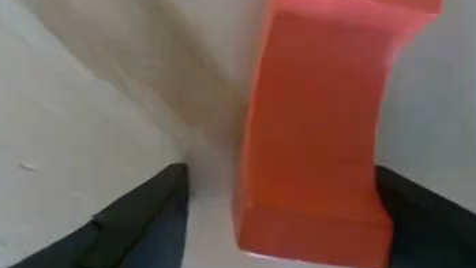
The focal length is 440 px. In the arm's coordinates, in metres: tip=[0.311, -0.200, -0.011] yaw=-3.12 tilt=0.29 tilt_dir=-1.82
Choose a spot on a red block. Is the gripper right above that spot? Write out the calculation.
Red block: at (329, 107)
Where the gripper would land: (284, 187)
Offset right in the image ≈ 0.007 m
Offset up in the image ≈ 0.021 m
Image right, in the arm's axes = (cos(yaw), sin(yaw)) = (cos(-3.12), sin(-3.12)) = (-1.000, -0.022)
Image up, in the arm's axes = (-sin(yaw), cos(yaw)) = (0.022, -1.000)
Move = offset right · image right + offset up · image up = 0.007 · (-1.000, -0.022) + 0.021 · (0.022, -1.000) = (-0.007, -0.021) m
Goal = tip + move = (0.311, -0.200) + (-0.007, -0.021) = (0.304, -0.221) m
Length of the move = √((-0.007)² + (-0.021)²) = 0.022 m
Lined up (within 0.02 m)? 0.022 ≥ 0.02, so no
